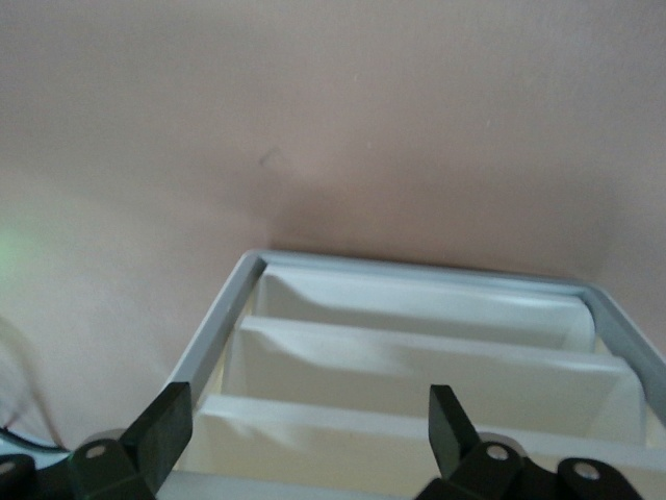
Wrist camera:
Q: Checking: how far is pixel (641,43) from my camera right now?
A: Pixel (641,43) sits about 23.6 centimetres away.
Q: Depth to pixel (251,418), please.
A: Roughly 20.0 centimetres from the viewpoint.
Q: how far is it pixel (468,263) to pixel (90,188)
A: Just about 32.0 centimetres.
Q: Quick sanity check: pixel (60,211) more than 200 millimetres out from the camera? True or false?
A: true
